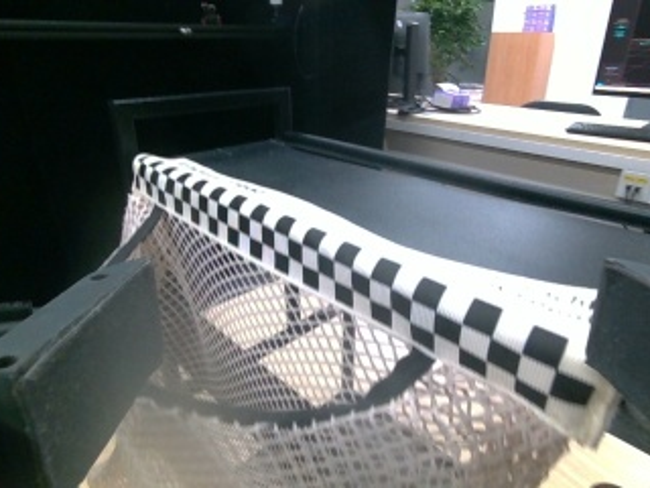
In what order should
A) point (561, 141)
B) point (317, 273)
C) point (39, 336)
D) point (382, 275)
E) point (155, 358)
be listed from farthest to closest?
1. point (561, 141)
2. point (317, 273)
3. point (382, 275)
4. point (155, 358)
5. point (39, 336)

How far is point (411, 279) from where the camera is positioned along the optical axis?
0.128 meters

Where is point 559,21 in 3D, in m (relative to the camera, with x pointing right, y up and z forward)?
(2.043, 1.936, 3.767)

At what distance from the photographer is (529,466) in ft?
0.385

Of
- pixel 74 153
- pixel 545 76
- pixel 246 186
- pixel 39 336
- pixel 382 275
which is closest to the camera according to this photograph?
pixel 39 336

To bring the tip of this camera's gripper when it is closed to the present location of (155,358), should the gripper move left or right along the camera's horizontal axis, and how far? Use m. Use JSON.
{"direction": "left", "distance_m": 0.047}

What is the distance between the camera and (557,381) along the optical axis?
0.329ft

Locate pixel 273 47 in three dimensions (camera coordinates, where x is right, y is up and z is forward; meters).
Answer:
(-0.178, 0.678, 1.525)

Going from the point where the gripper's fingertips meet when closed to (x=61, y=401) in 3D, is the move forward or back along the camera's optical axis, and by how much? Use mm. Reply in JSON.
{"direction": "back", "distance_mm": 49}

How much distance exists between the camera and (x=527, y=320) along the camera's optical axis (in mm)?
107

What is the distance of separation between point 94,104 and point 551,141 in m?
1.376

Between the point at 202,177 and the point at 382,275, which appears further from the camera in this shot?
the point at 202,177

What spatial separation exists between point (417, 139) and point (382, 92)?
403mm

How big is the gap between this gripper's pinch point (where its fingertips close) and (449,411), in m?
0.050

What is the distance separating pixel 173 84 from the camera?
131.1 cm

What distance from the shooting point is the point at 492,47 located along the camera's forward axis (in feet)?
13.107

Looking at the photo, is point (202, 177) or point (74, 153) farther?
point (74, 153)

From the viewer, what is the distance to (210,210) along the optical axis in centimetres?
20.1

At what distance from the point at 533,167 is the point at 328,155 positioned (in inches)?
55.14

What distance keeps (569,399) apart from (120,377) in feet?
0.313

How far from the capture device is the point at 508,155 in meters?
1.539

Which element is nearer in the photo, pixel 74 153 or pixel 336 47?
pixel 74 153

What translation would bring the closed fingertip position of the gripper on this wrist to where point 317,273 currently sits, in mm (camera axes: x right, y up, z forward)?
(-14, -4, 44)

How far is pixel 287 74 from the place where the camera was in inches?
61.95

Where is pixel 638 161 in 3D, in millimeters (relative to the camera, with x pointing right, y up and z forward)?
(911, 239, 1252)

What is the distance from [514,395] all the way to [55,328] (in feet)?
0.339

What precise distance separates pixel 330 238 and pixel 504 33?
449.6cm
